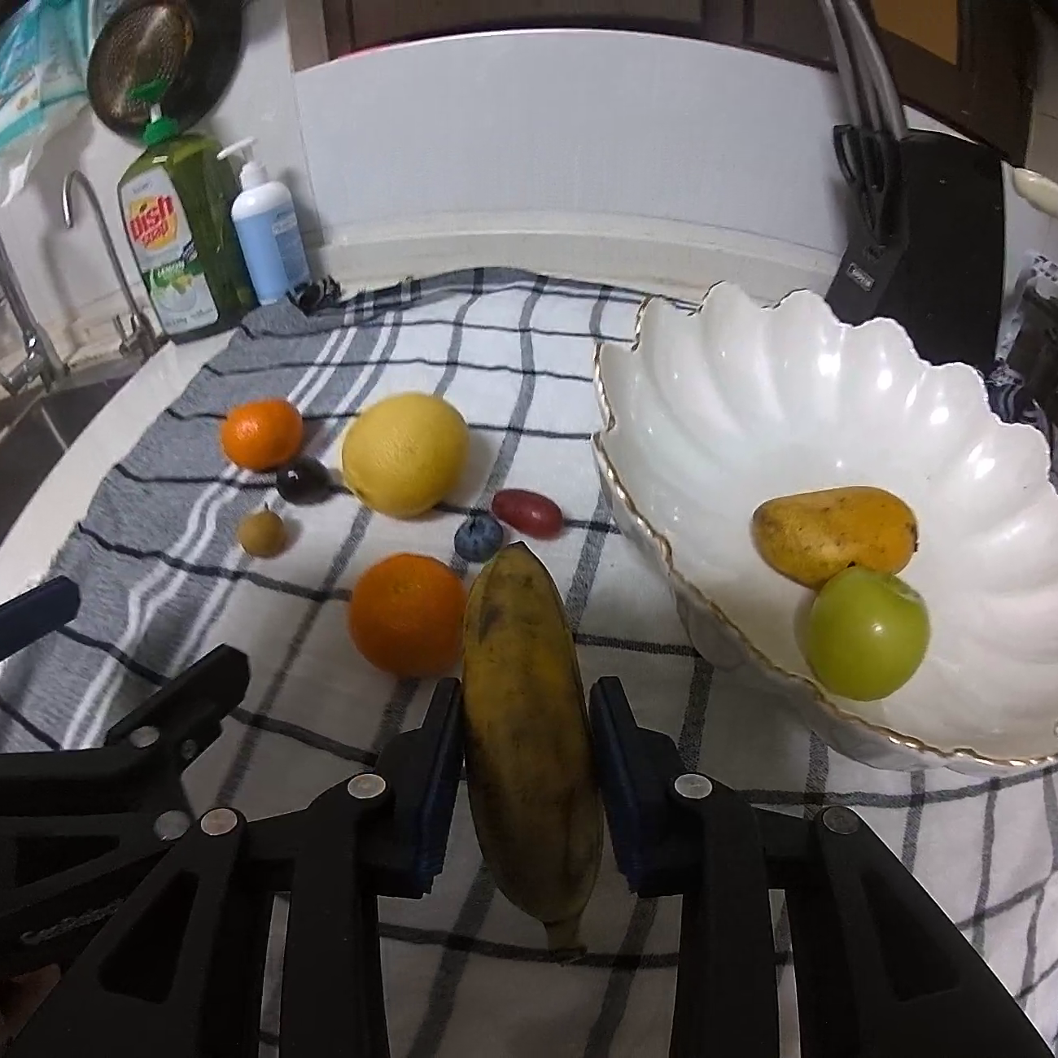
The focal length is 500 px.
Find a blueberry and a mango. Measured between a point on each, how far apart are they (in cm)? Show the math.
Blueberry: pixel (477, 541), depth ≈ 21.0 cm
Mango: pixel (806, 534), depth ≈ 17.5 cm
Difference in the image plane ≈ 13.0 cm
Depth difference = 21.0 - 17.5 = 3.5 cm
Distance = sqrt(difference in the image plane^2 + depth difference^2) = sqrt(13.0^2 + 3.5^2) = 13.5 cm
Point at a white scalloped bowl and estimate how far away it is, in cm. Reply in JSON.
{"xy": [734, 405], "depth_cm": 25.8}
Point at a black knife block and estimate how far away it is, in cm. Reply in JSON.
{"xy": [907, 273], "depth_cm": 24.6}
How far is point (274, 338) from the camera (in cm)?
36.4
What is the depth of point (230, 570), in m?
0.219
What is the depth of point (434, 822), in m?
0.074
